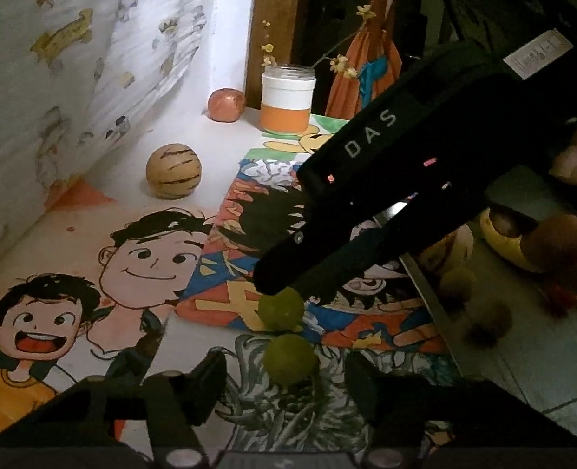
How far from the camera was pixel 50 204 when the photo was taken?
9.19 inches

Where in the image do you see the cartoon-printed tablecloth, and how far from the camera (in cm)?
[49, 306], 18.2 cm

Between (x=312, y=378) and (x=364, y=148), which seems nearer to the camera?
(x=364, y=148)

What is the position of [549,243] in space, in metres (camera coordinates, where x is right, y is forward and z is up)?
(0.093, 0.097, 0.000)

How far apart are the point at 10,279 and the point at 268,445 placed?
20.9 centimetres

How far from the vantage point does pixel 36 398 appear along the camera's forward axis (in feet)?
0.416

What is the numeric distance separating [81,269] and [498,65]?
26.6cm

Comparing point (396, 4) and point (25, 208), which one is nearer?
point (25, 208)

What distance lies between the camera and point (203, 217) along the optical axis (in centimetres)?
29.7

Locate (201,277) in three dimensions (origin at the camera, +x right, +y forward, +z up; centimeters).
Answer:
(-5.9, 23.0, -2.9)

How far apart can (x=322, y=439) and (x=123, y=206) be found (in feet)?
0.871

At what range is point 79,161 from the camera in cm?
26.0

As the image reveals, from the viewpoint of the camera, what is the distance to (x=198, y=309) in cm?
20.1

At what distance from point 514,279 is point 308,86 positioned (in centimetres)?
40.1

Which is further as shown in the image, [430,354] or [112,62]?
[112,62]

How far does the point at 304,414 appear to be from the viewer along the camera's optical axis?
0.150 meters

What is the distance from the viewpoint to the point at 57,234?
23.9 centimetres

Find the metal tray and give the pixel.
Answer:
[560, 371]

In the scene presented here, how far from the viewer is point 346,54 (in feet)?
2.927
